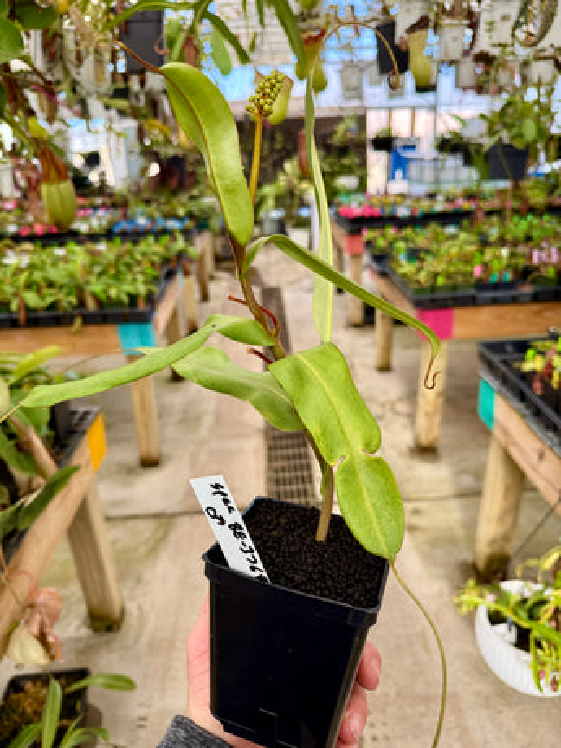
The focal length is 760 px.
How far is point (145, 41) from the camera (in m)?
1.581
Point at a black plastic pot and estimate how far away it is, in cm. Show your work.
Position in the image: (143, 39)
Edges: (139, 72), (147, 10)
Size in the image = √((147 - 139)² + (72 - 10)²) = 63 px
Physical size ≈ 13.0 cm
Depth = focal length · physical size / size in the image = 760 · 13.0 / 63 = 156.8 cm
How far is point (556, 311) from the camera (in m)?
2.323
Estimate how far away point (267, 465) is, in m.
2.313
